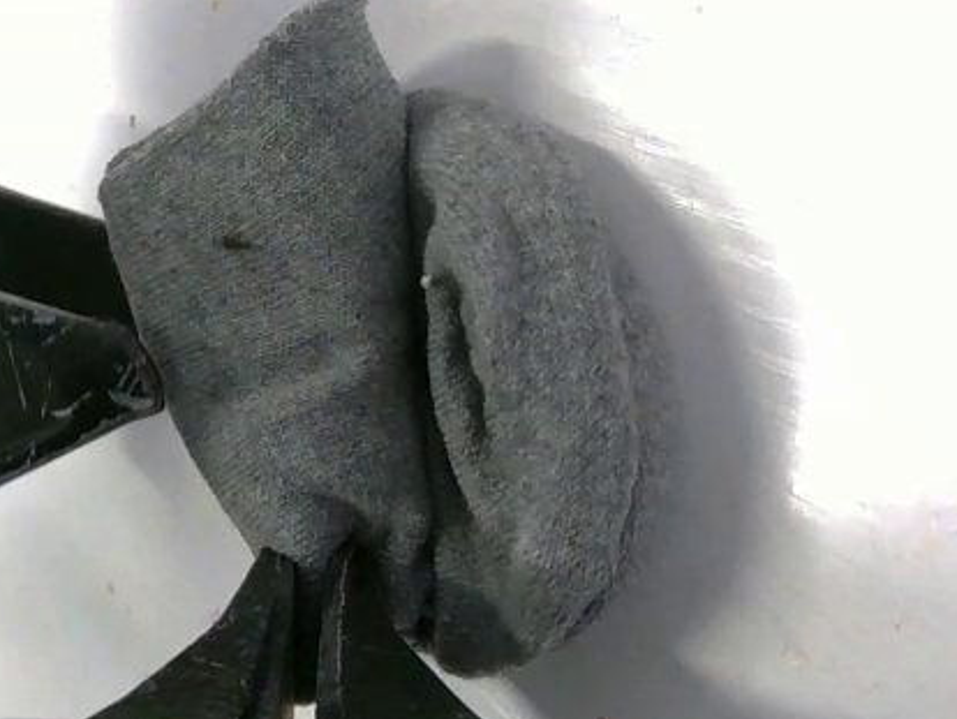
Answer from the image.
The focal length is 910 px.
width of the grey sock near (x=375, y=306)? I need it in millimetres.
68
